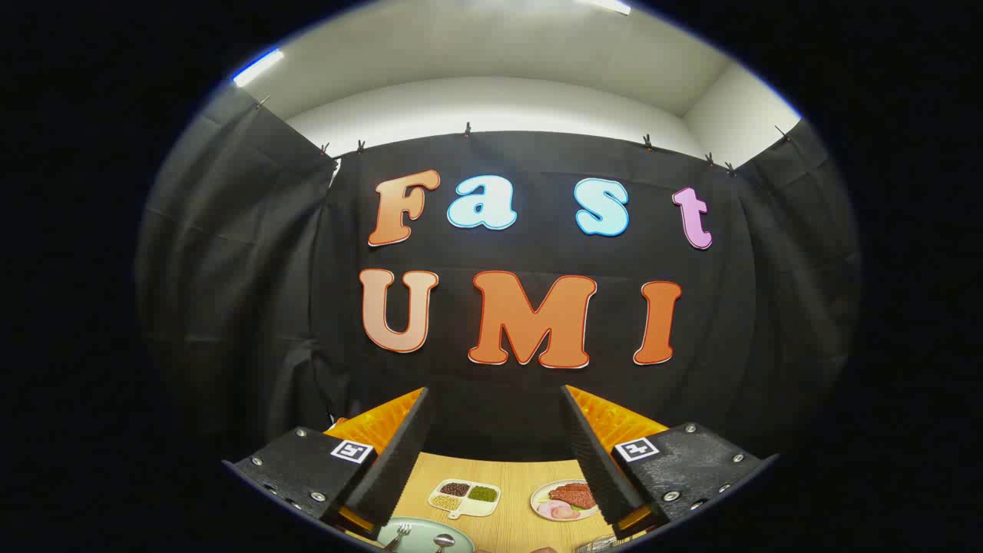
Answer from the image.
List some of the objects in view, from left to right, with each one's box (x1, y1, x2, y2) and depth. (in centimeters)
- orange letter: [359, 269, 439, 353]; 77.8 cm
- orange letter: [368, 170, 440, 247]; 80.0 cm
- light blue letter: [448, 175, 517, 230]; 76.2 cm
- orange letter: [468, 271, 597, 369]; 68.8 cm
- light blue letter: [574, 178, 629, 236]; 71.1 cm
- orange letter: [634, 281, 681, 365]; 66.5 cm
- pink letter: [672, 187, 712, 250]; 67.9 cm

